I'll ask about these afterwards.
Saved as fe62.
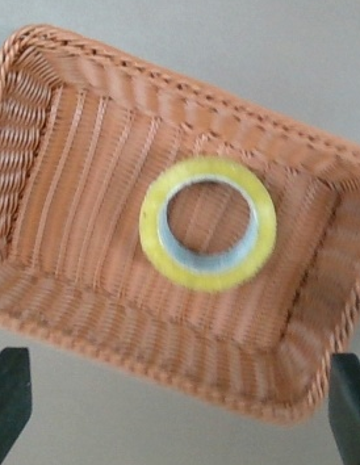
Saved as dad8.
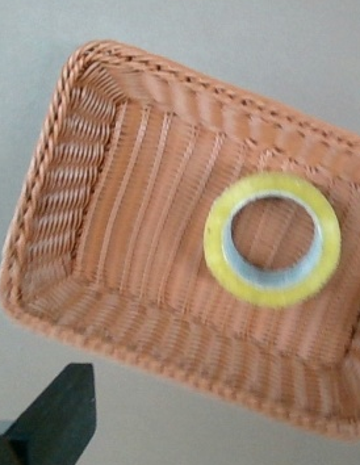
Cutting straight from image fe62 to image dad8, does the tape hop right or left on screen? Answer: right
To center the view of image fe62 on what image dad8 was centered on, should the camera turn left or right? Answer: left
